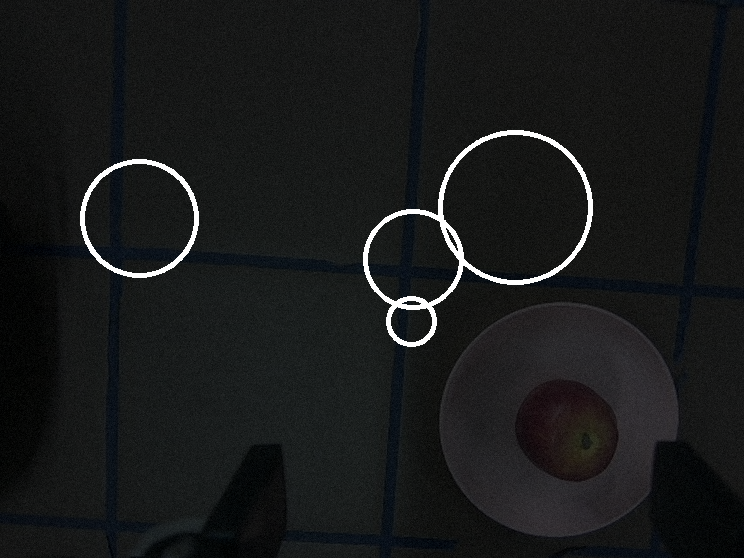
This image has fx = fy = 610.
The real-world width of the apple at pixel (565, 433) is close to 0.078 m.
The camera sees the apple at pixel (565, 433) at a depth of 0.451 m.
